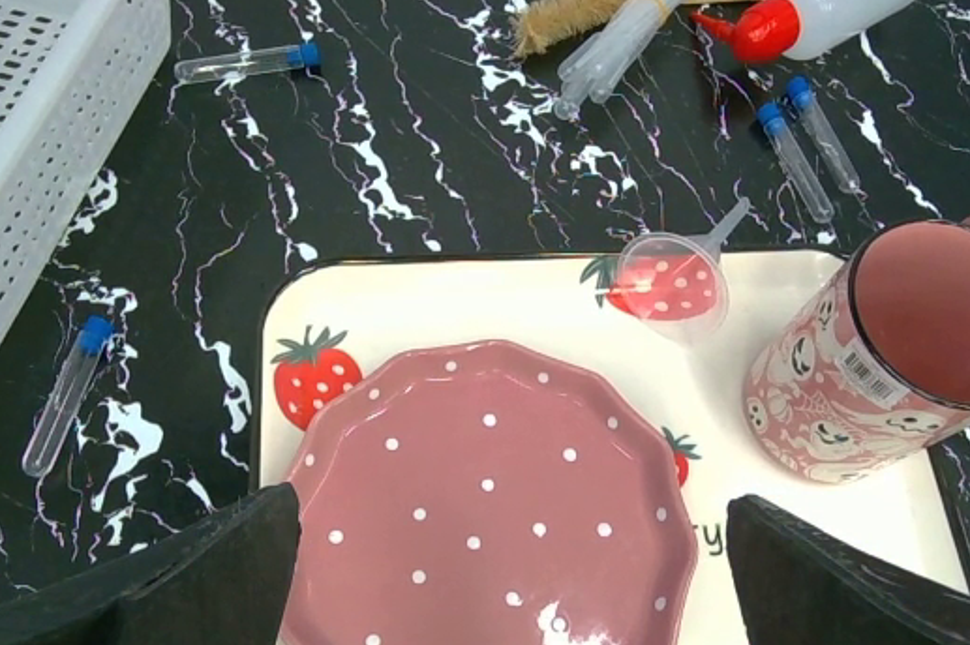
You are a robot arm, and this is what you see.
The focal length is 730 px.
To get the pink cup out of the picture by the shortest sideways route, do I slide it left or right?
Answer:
right
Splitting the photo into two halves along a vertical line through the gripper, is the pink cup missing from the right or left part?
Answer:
left
